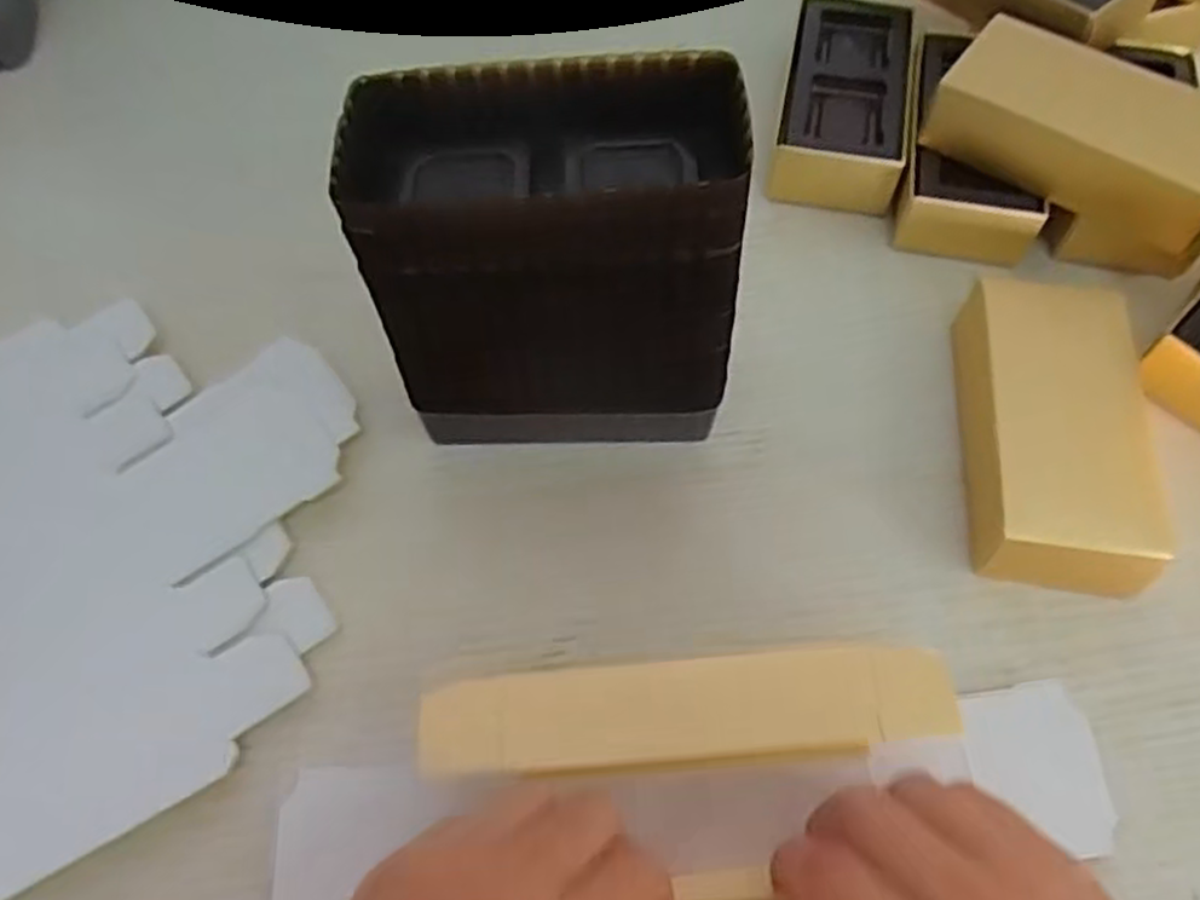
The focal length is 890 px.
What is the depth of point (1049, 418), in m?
0.31
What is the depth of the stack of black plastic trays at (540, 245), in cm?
30.4
